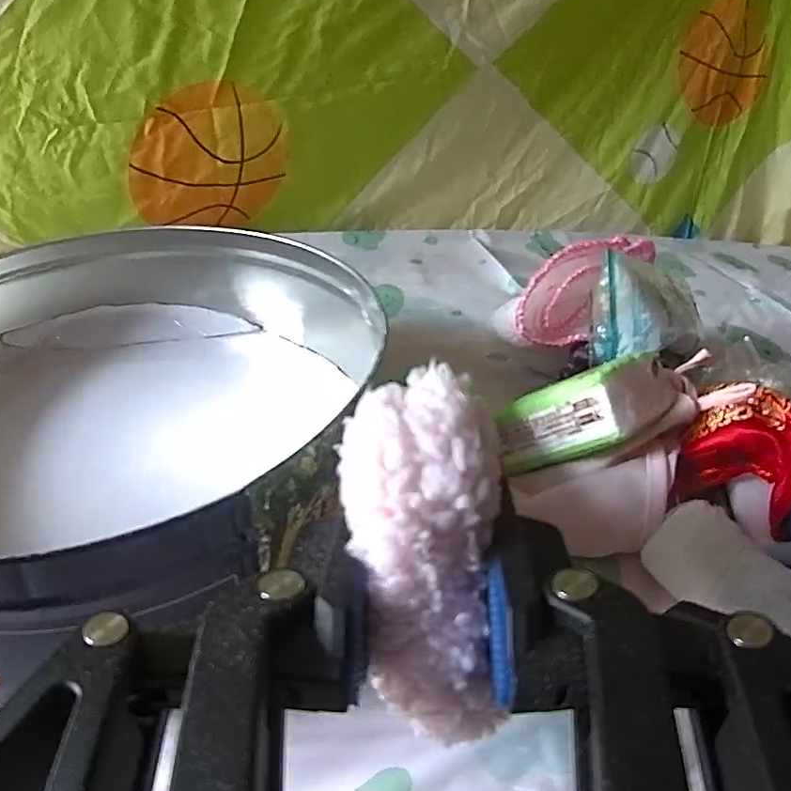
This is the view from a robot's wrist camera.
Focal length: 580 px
- 0.3 inches: is the fluffy pink puff wider than that? Write 1 for yes and 0 for no.
- 1
- I'd like the distance from the camera to the fluffy pink puff. Reply in plain English.
- The distance from the camera to the fluffy pink puff is 3.4 inches.
